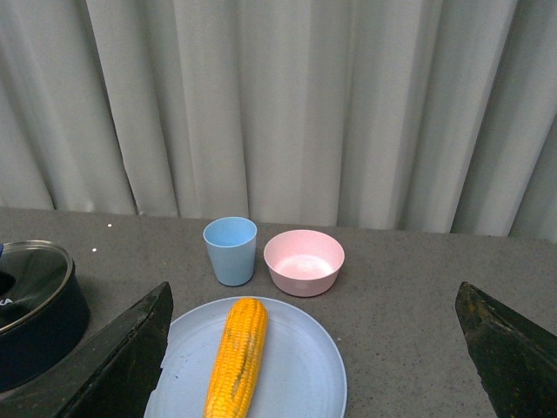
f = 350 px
1. The gripper needs to line up with the corn; what side-to-side move does that take? Tell me briefly.
5.0 cm left, roughly.
2. What up/down adjustment of the end effector, in its own frame, centers it on the corn? Tell me briefly.
23.7 cm down in the tool frame.
3. how far forward must the claw go to be level with the corn
Tell me briefly.
Approx. 14.7 cm.
